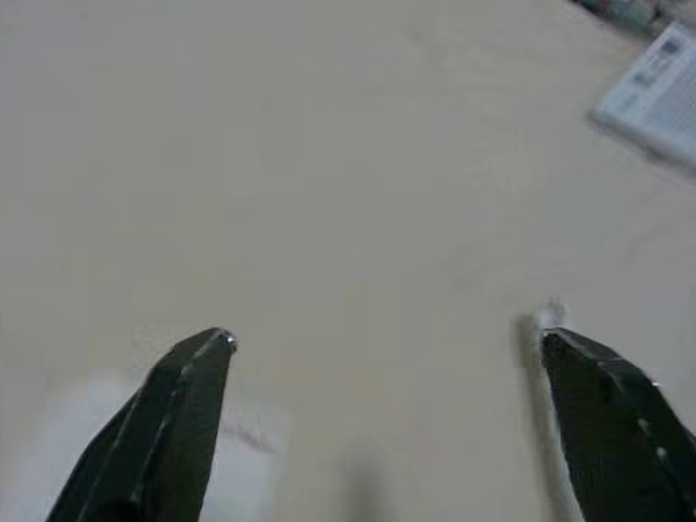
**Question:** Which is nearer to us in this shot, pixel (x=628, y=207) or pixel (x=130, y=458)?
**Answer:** pixel (x=130, y=458)

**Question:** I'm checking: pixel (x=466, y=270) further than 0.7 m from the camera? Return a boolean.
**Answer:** false

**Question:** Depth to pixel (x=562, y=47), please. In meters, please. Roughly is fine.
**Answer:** about 0.51 m

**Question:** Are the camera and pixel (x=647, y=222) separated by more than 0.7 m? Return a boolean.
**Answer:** false

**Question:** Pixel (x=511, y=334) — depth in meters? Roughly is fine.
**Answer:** about 0.28 m

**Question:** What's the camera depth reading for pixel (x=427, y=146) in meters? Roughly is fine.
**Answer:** about 0.38 m

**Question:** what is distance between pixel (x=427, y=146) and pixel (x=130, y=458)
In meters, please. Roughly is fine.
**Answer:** about 0.34 m

